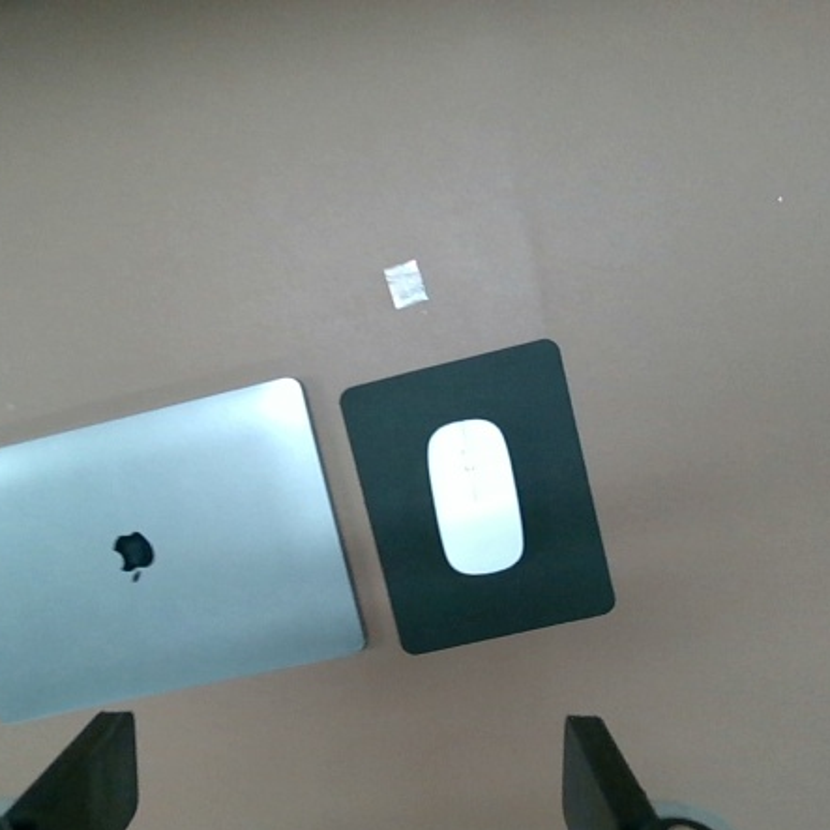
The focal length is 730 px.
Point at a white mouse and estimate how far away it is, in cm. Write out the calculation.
Position in the image: (474, 499)
Opposite edges: (461, 420), (489, 573)
Span in pixels = √((489 - 461)² + (573 - 420)²) = 156 px
Actual span ≈ 11.5 cm
Depth = focal length × actual span / span in pixels = 730 × 11.5 / 156 = 53.8 cm
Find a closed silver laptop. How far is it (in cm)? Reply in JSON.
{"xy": [150, 544], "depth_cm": 54.6}
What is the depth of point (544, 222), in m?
0.51
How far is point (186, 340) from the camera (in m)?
0.54
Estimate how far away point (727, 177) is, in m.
0.50
